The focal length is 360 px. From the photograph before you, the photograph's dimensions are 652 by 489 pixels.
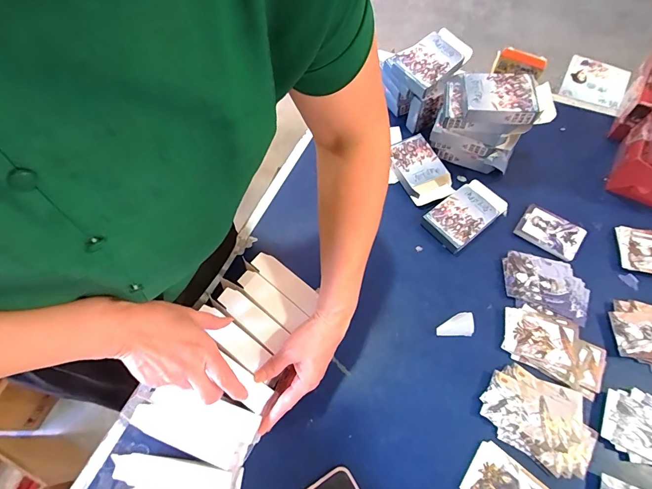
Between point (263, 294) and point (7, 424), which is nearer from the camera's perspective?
point (263, 294)

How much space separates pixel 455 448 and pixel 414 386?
0.286ft

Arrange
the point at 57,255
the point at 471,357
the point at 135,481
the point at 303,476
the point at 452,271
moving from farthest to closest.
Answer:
the point at 452,271 → the point at 471,357 → the point at 303,476 → the point at 135,481 → the point at 57,255

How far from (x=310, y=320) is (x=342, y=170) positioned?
0.581 ft

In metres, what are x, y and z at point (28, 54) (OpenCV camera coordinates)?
(-0.126, -0.080, 0.152)

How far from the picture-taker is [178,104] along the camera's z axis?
20.5 centimetres

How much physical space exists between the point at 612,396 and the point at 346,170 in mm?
464

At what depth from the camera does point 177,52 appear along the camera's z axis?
0.184 m

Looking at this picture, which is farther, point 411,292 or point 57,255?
point 411,292

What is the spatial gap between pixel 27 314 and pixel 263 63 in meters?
0.278

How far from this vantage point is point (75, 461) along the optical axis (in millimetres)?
1061

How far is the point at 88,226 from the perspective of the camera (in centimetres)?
22.9

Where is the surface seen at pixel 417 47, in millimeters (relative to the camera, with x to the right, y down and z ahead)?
(159, -344, 627)

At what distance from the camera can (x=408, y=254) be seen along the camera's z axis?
58.9cm

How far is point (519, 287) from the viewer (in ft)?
1.790

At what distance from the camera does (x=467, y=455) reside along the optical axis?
1.505 ft

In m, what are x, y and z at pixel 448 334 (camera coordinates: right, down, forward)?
(0.178, 0.130, 0.521)

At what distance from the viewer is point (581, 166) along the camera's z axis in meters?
0.655

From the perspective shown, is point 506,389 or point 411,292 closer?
point 506,389

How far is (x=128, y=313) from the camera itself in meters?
0.350

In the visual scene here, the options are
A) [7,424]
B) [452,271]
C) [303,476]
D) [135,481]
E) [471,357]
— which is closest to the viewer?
[135,481]

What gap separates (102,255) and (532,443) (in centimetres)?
52.4

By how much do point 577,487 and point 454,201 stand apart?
0.412 metres
